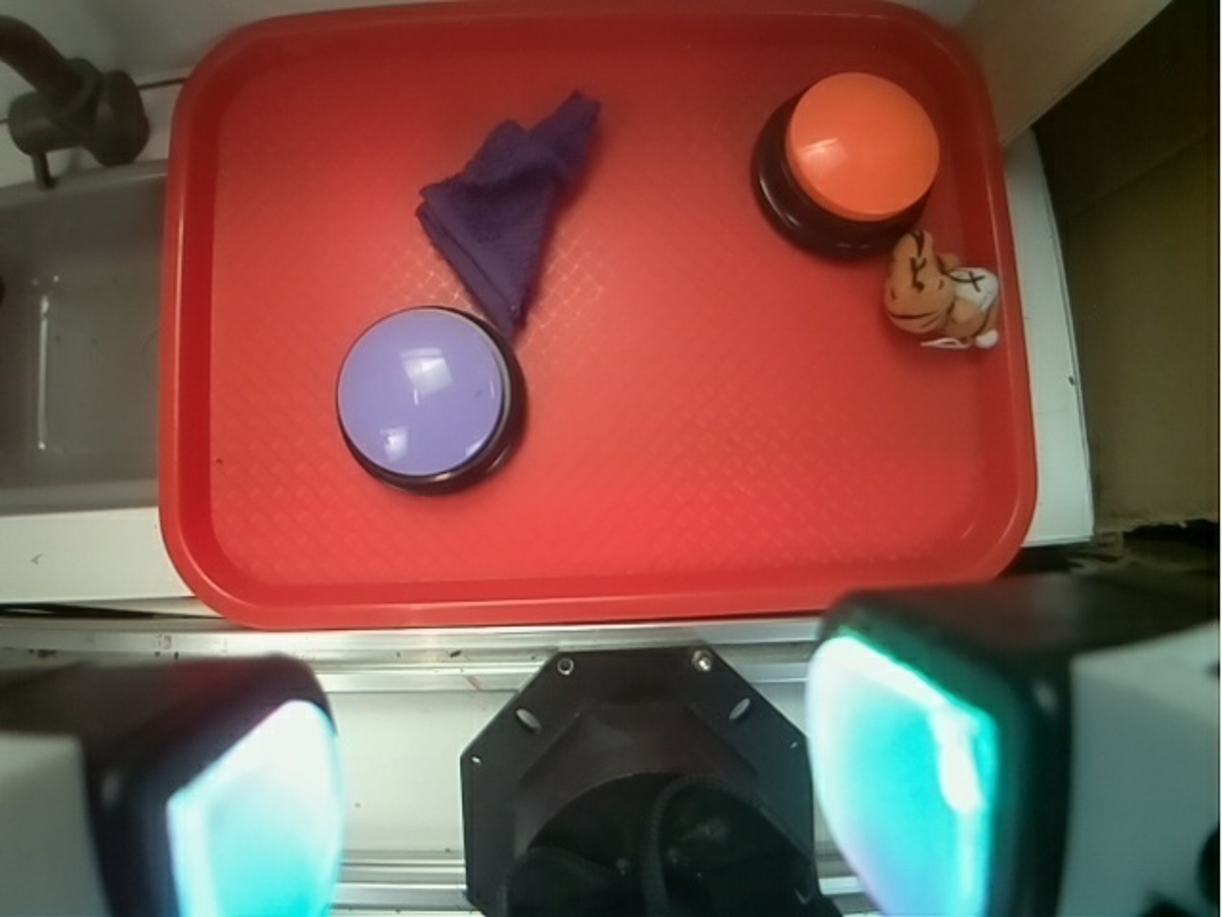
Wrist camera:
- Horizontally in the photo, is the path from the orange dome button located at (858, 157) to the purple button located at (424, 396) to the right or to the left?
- left
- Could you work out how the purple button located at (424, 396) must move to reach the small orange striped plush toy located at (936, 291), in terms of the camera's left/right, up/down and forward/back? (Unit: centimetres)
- 22.3 centimeters to the right, 4.8 centimeters up, 0.4 centimeters forward
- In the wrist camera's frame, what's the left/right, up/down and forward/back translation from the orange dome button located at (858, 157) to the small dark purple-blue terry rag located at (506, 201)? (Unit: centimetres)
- 15.8 centimeters to the left, 1.7 centimeters down, 1.2 centimeters forward
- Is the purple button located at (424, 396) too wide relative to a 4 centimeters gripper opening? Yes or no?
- yes
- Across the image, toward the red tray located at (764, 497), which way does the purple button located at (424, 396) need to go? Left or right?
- right
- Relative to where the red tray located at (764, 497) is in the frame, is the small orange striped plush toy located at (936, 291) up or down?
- up
